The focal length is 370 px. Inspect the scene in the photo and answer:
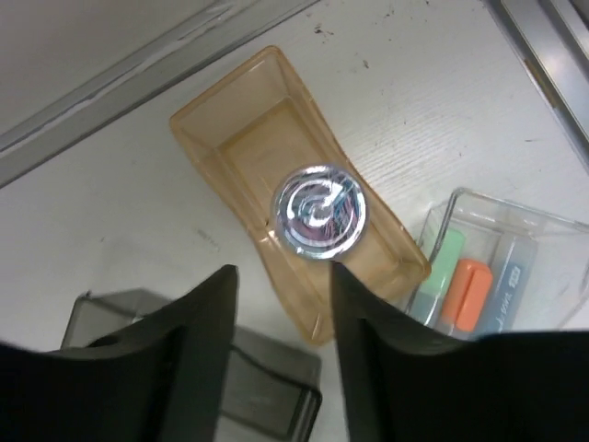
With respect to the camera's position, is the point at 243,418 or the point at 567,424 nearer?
the point at 567,424

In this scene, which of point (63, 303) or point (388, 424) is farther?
point (63, 303)

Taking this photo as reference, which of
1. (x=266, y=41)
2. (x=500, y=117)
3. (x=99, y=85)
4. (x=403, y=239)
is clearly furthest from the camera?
(x=99, y=85)

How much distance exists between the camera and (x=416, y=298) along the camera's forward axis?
0.804 feet

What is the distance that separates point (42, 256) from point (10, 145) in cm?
10.2

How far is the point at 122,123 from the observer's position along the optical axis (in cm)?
29.4

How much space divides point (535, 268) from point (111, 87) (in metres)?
0.36

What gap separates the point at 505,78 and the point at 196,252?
0.854 ft

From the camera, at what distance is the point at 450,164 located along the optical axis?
259 millimetres

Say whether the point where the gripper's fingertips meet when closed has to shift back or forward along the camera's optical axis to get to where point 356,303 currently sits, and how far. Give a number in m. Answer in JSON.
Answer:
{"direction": "back", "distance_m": 0.051}

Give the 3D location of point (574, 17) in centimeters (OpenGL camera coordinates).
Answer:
(20.7, 15.3, -26.9)

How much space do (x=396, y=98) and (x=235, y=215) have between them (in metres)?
0.15

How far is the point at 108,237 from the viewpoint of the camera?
0.29 meters

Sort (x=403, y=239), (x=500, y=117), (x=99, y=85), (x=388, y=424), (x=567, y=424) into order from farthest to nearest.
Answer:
(x=99, y=85) > (x=500, y=117) > (x=403, y=239) > (x=388, y=424) > (x=567, y=424)

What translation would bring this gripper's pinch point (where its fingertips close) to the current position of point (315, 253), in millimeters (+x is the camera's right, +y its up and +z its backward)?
(16, 2, -65)

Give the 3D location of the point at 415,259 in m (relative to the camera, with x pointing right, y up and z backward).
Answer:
(0.065, -0.019, -0.199)

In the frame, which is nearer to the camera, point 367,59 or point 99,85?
point 367,59

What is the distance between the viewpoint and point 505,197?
25.3 cm

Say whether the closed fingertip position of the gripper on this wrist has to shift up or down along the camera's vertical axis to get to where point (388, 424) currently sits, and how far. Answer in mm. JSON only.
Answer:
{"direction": "down", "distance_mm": 17}

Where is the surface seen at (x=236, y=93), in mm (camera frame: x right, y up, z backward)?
(-36, 80, -222)

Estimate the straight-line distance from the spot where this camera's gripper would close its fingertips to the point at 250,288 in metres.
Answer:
0.13

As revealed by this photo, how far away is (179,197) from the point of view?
285 millimetres

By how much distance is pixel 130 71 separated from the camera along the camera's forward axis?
30.3 cm

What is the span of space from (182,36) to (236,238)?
17.5cm

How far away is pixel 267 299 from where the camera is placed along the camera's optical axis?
27.2 centimetres

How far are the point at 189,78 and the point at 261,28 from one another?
7.1 cm

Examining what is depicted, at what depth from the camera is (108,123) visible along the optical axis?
0.30 m
